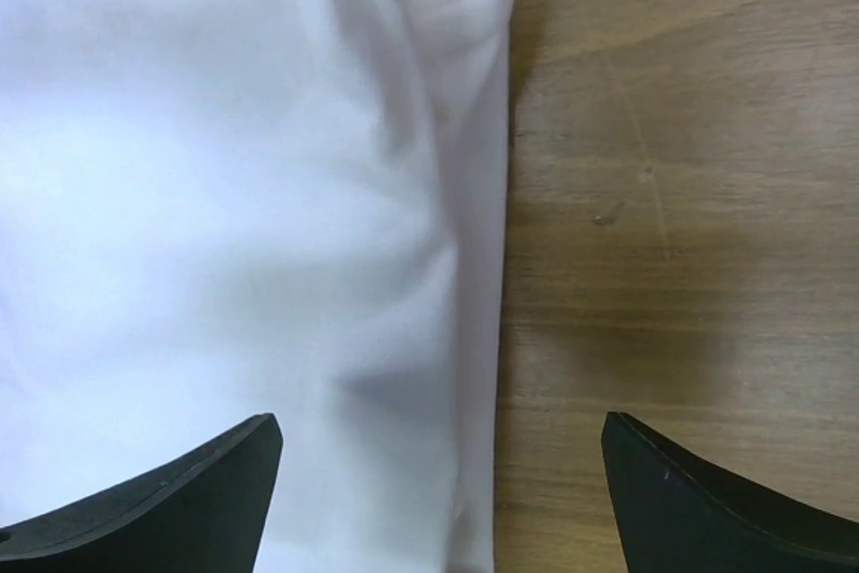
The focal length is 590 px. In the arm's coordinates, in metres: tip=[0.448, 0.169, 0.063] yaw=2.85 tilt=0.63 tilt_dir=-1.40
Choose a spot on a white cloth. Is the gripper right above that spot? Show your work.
White cloth: at (241, 180)
Spot straight below the gripper: (460, 399)
Gap right in the picture ≈ -0.058 m
Gap up in the picture ≈ 0.059 m
Picture right, in the arm's axes = (cos(yaw), sin(yaw)) = (cos(2.85), sin(2.85)) = (-0.958, 0.287)
Picture up, in the arm's axes = (-sin(yaw), cos(yaw)) = (-0.287, -0.958)
Move = gap right · picture right + gap up · picture up = -0.058 · (-0.958, 0.287) + 0.059 · (-0.287, -0.958) = (0.039, -0.073) m
Goal = tip + move = (0.448, 0.169) + (0.039, -0.073) = (0.487, 0.096) m
Length of the move = √(0.039² + (-0.073)²) = 0.083 m
Lined up (within 0.02 m)? 0.083 ≥ 0.02, so no
